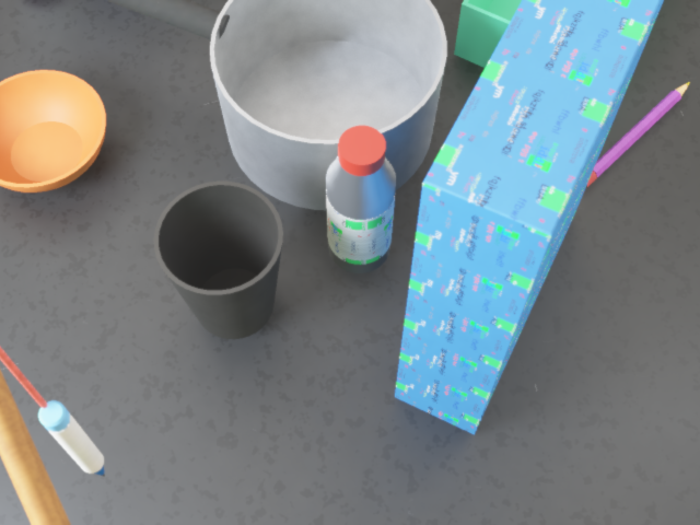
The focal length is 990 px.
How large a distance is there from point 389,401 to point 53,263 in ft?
0.893

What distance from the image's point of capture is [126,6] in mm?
723

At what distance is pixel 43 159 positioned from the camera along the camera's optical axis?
0.771m

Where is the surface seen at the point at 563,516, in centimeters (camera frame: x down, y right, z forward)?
(16.7, 14.0, 65.0)

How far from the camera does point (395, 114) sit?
2.594ft

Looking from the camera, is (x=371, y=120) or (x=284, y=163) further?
(x=371, y=120)

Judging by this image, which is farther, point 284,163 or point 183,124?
point 183,124

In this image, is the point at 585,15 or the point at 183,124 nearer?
the point at 585,15

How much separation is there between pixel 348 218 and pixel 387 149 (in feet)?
0.225

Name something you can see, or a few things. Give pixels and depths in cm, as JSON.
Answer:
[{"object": "bowl", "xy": [35, 130], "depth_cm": 78.3}, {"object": "pencil", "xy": [637, 132], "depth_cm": 77.7}, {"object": "pen", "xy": [72, 438], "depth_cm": 40.3}, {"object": "box", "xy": [510, 194], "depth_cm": 43.0}]

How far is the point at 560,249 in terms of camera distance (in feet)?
2.428

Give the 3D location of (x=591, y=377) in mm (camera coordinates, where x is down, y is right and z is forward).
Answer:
(81, 169, 694)

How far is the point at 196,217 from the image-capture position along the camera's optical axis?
26.18 inches

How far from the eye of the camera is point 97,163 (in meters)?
0.774

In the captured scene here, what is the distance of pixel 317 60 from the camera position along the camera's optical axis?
815 mm

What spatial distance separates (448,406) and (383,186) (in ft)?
0.495

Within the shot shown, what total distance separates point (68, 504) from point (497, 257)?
360 millimetres

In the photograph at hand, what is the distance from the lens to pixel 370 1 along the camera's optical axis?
0.775m
